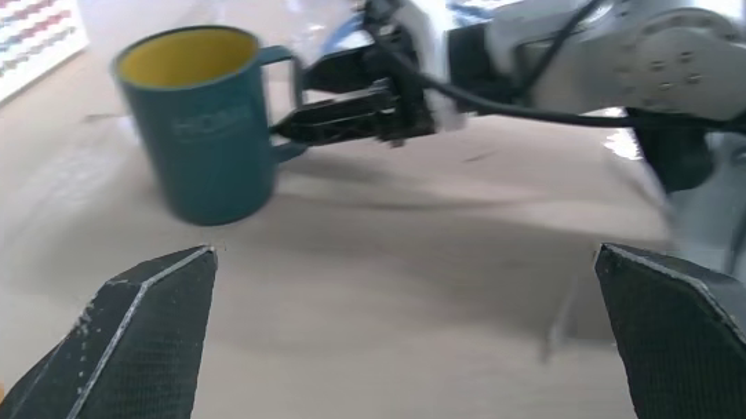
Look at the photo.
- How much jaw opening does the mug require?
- about 0.073 m
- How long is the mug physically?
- about 0.117 m
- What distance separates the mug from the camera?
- about 0.283 m
